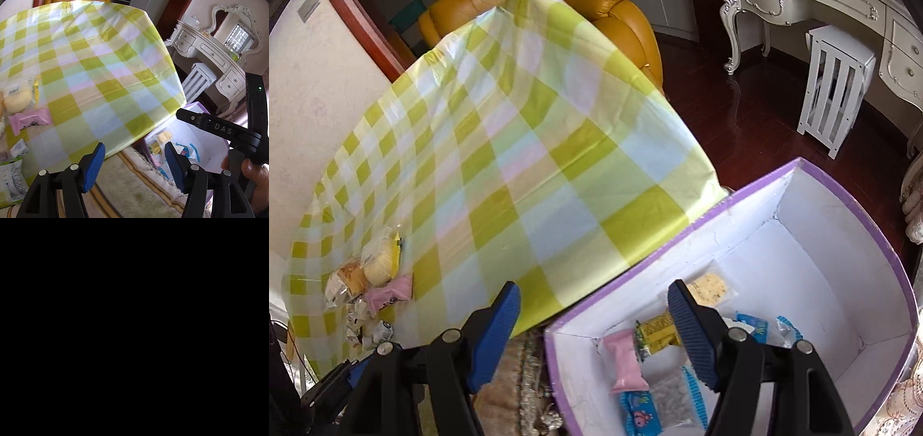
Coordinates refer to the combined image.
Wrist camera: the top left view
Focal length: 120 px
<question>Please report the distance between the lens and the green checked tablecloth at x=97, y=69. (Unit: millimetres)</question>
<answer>274</answer>
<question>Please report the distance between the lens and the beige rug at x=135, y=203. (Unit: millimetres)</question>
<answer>101</answer>
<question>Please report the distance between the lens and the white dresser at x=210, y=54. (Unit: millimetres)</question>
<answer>974</answer>
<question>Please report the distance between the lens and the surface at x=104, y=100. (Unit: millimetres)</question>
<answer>227</answer>
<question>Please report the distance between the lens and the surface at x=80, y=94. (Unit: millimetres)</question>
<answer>217</answer>
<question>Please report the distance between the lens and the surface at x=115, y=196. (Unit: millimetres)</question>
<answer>107</answer>
